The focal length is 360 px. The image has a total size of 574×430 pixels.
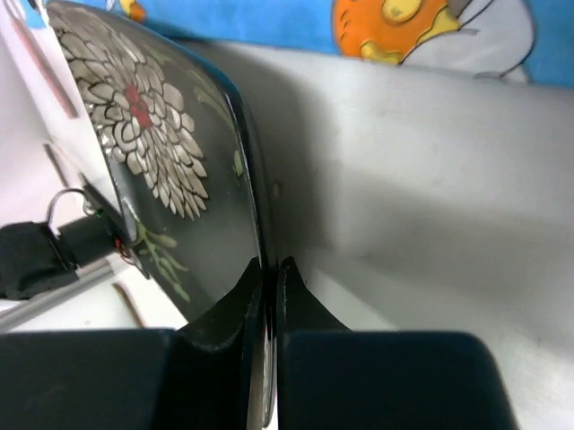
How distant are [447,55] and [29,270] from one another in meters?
0.477

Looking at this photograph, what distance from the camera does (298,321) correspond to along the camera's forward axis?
81 millimetres

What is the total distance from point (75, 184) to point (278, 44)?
0.623 m

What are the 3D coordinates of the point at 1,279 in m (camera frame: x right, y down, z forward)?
(-0.320, 0.070, 0.390)

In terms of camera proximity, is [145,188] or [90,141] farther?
[90,141]

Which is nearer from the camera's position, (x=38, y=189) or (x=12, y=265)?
(x=12, y=265)

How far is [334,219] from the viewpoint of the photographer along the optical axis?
12.8 centimetres

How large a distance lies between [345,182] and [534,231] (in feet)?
0.177

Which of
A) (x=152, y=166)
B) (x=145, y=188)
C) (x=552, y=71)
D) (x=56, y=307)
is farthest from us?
(x=56, y=307)

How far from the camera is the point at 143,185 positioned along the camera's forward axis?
24.6 centimetres

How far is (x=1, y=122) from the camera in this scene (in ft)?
1.951

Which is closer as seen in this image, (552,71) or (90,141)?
(552,71)

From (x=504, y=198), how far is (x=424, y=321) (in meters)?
0.054

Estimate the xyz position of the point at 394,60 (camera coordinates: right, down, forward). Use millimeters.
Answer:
(25, -38, 84)

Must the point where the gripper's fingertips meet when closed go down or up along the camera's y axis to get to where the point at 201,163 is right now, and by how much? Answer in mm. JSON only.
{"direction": "up", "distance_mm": 45}

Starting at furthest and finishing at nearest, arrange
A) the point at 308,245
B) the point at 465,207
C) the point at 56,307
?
1. the point at 56,307
2. the point at 308,245
3. the point at 465,207

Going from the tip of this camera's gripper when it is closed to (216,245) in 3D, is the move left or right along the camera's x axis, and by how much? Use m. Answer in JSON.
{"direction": "left", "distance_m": 0.035}

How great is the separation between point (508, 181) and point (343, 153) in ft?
0.154

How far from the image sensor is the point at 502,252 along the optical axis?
8.6cm

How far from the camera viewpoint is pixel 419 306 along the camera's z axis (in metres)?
0.116

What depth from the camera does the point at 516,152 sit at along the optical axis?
74 mm

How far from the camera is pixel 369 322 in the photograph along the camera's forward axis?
14.1 cm

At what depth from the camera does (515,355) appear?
0.097 metres

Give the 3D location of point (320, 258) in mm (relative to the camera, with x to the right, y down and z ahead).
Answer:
(13, 17, 147)

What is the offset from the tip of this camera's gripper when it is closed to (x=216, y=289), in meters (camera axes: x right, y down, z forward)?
(-0.040, 0.026, 0.073)

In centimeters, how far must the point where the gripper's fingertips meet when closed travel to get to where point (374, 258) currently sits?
4.5

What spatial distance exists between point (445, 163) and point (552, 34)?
0.033 meters
